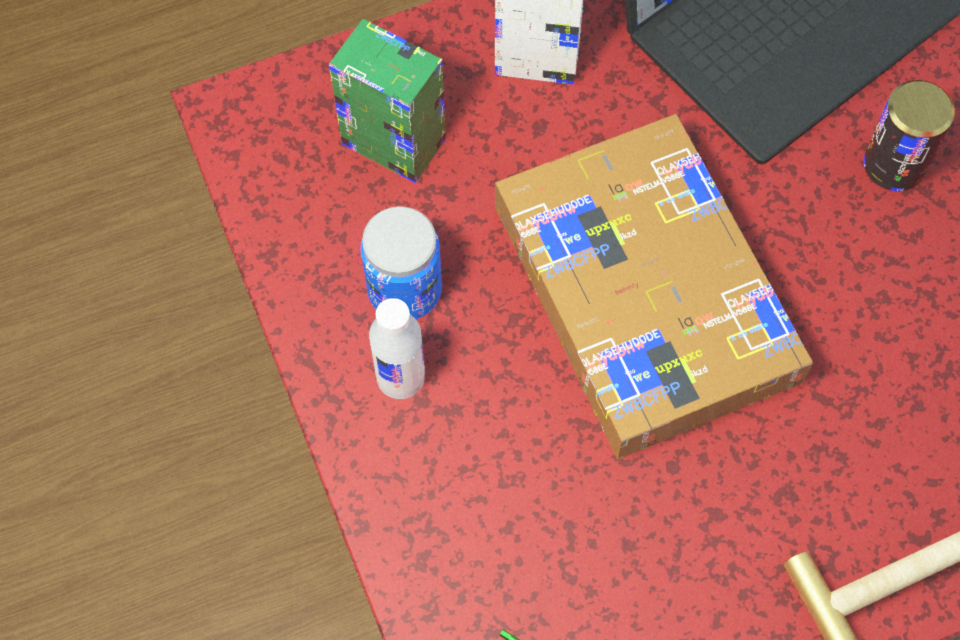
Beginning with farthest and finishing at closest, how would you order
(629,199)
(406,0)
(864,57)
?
(406,0) > (864,57) > (629,199)

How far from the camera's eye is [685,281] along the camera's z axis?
160.3 centimetres

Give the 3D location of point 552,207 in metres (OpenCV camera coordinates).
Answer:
(0.073, -0.114, 1.636)

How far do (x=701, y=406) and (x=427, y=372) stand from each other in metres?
0.277

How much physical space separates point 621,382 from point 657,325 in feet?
0.231

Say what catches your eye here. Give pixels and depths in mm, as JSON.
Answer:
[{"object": "can", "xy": [908, 135], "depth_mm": 1601}]

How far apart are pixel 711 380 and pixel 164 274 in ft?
4.466

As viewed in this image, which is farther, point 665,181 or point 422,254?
point 665,181

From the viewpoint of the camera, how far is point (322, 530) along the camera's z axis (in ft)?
8.249

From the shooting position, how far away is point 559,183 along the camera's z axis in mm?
1647

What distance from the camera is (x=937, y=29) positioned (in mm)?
1775

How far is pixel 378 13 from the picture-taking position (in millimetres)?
2894

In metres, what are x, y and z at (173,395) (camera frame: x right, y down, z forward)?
(-0.494, 0.122, 2.604)

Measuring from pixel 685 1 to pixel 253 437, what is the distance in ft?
3.680

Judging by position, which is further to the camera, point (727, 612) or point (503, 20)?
point (503, 20)

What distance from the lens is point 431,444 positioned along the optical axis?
5.235 feet

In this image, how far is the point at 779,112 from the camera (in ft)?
5.678

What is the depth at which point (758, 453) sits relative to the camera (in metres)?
1.591
